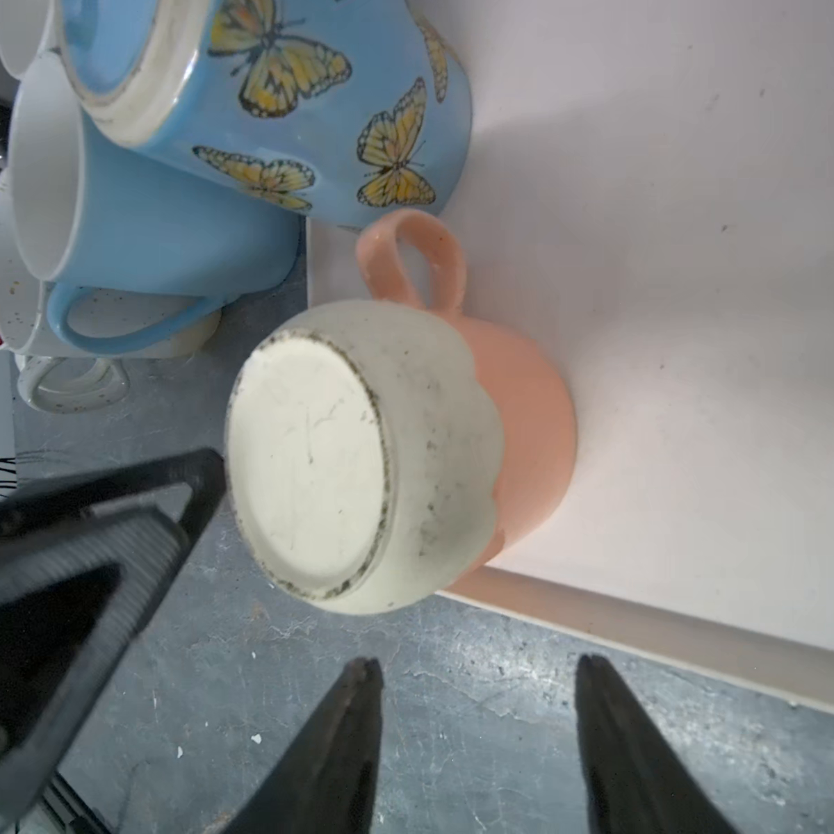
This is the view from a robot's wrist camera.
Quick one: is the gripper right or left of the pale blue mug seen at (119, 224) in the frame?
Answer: Right.
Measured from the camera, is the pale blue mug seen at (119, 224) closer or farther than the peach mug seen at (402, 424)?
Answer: Farther.
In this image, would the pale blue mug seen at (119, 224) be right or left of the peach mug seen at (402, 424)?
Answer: Left.
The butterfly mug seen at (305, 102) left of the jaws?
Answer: Yep.
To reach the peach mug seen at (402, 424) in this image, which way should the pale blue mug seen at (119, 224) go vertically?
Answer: Down.
